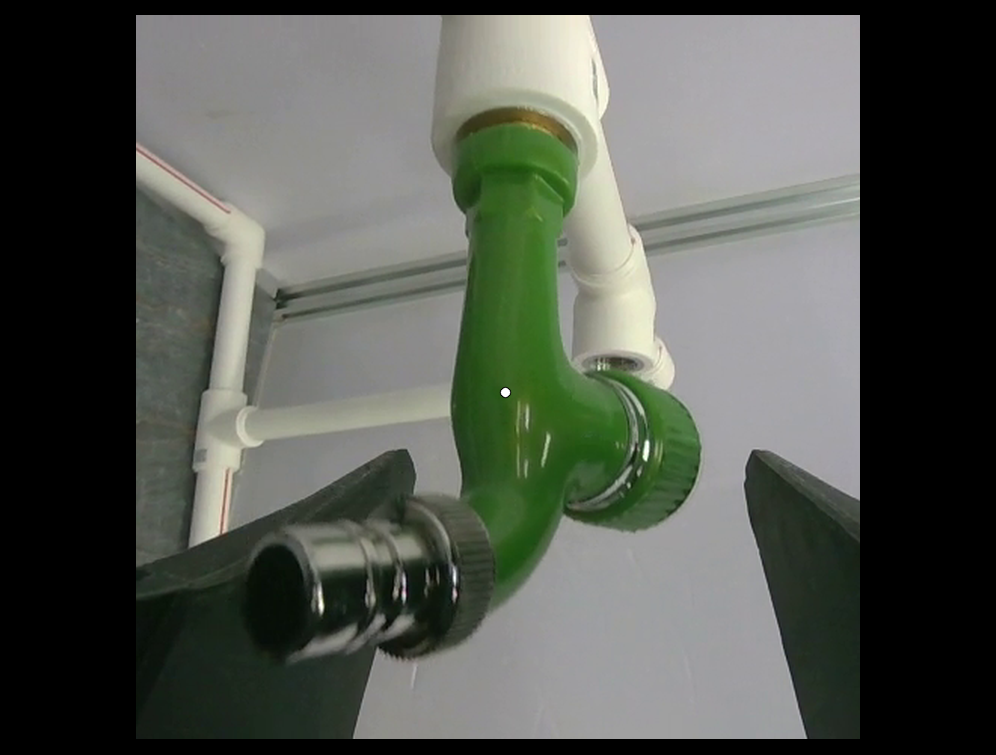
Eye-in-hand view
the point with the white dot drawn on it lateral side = left
